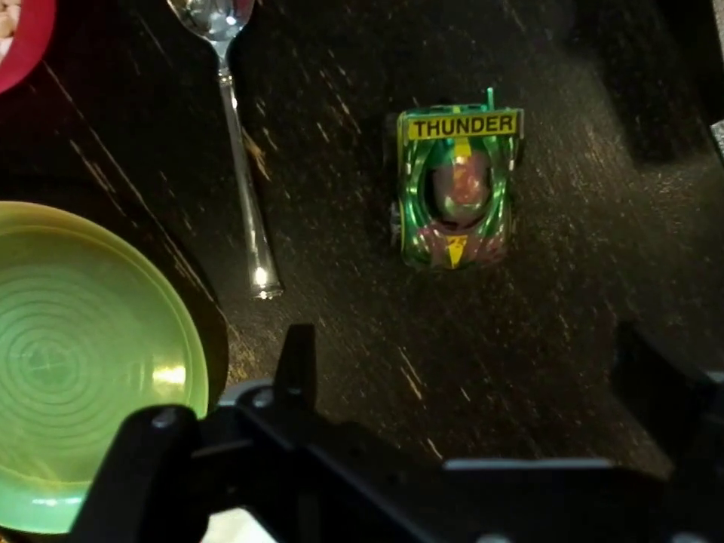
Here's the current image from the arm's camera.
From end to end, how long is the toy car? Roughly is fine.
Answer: Maybe 75 mm.
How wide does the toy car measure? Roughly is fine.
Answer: roughly 49 mm
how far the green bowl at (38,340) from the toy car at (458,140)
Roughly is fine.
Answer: I get 246 mm.
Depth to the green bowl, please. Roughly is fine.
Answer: I'd estimate 303 mm.
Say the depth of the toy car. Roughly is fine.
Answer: I'd say 236 mm.
